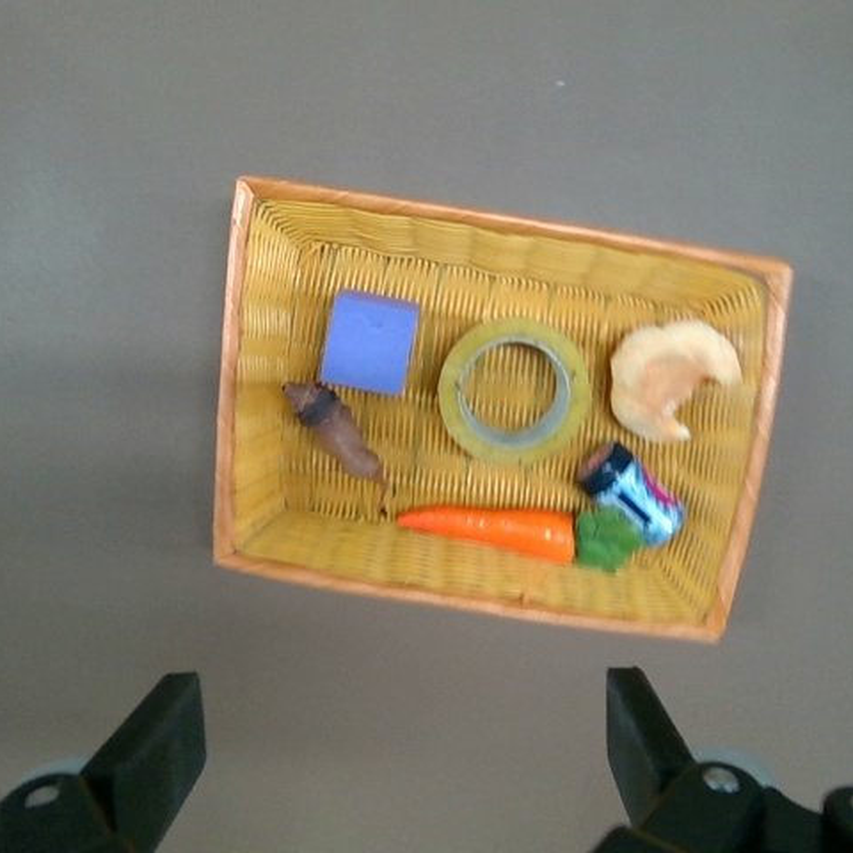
(1) How far do I shift left or right to line up with the yellow tray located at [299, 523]? No need to be exact.
Solution: left by 108 millimeters
(2) So is the tape left of the fingers, or right of them?
Solution: right
(3) What horizontal-and-vertical displacement aligns the gripper with the purple cube? No need to be exact.
Solution: left by 43 millimeters, up by 87 millimeters
